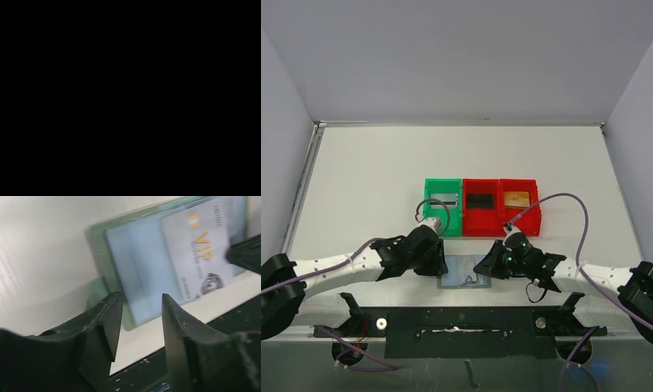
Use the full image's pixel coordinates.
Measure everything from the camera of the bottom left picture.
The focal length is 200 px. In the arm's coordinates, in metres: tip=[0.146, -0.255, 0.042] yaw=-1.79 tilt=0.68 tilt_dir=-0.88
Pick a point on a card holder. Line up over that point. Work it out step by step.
Card holder: at (130, 257)
Spot straight below the gripper: (130, 284)
Error right in the image ≈ 0.001 m
Error up in the image ≈ 0.024 m
Image right, in the arm's axes = (cos(yaw), sin(yaw)) = (cos(-1.79), sin(-1.79)) = (-0.217, -0.976)
Image up, in the arm's axes = (-sin(yaw), cos(yaw)) = (0.976, -0.217)
Move = error right * image right + error up * image up = 0.001 * (-0.217, -0.976) + 0.024 * (0.976, -0.217) = (0.023, -0.006) m
New position = tip + move = (0.146, -0.255) + (0.023, -0.006) = (0.169, -0.261) m
Length of the move = sqrt(0.023^2 + (-0.006)^2) = 0.024 m
Lined up already (within 0.02 m)? 0.024 >= 0.02, so no
